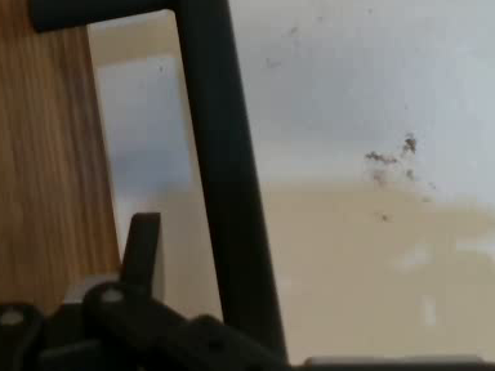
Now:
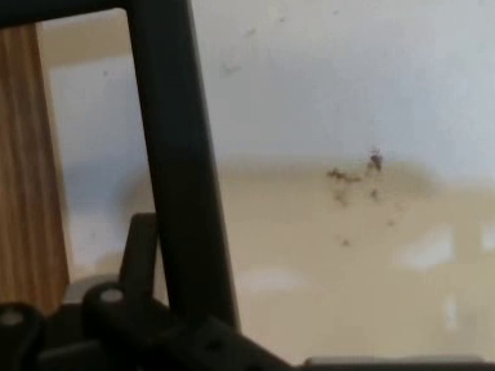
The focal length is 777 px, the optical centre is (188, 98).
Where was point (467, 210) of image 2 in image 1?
[494, 188]
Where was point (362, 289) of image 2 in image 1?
[399, 262]
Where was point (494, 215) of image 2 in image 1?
out of view
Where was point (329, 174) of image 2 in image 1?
[367, 156]
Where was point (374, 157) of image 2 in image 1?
[408, 140]
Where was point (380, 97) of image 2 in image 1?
[412, 86]
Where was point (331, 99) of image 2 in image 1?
[367, 89]
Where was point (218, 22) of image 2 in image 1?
[262, 21]
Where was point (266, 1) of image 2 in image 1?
[306, 2]
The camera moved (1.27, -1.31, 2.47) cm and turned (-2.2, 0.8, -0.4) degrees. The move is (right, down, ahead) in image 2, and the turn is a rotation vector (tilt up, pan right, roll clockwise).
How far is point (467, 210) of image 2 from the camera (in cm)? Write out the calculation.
Same point in image 1: (494, 188)
Lens distortion: small
With the camera's turn undone = (494, 188) rotated by (2.2, -0.8, 0.4) degrees = (480, 160)
Shift in y = 160 - 210 = -50 px
Pixels from centre = 160 - 98 = 62 px
Depth = (focal length * move down - pixels from centre * move ahead) / shift = (777 * (-1.31) - 62 * 2.47) / (-50) = (-1017.87 - 153.14) / (-50) = -1171.01 / (-50) = 23.4 cm
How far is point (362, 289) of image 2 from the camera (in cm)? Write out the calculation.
Same point in image 1: (399, 262)
Lens distortion: small
With the camera's turn undone = (399, 262) rotated by (2.2, -0.8, 0.4) degrees = (385, 232)
Shift in y = 232 - 289 = -57 px
Pixels from centre = 232 - 98 = 134 px
Depth = (focal length * move down - pixels from centre * move ahead) / shift = (777 * (-1.31) - 134 * 2.47) / (-57) = (-1017.87 - 330.98) / (-57) = -1348.85 / (-57) = 23.7 cm
